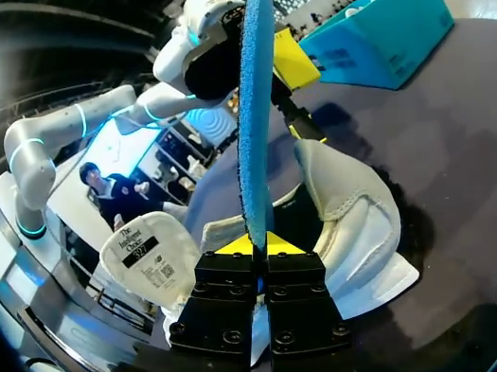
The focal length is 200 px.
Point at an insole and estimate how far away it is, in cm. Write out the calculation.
Location: (255, 97)
Opposite edges: (239, 113), (269, 113)
Size in the image = 269 - 239 = 30 px
Real size ≈ 1.1 cm
Distance = focal length · real size / size in the image = 200 · 1.1 / 30 = 7.3 cm
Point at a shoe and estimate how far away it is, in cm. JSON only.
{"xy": [352, 210], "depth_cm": 9.1}
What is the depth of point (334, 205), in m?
0.09
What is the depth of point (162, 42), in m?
4.97
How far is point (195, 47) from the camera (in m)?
0.19
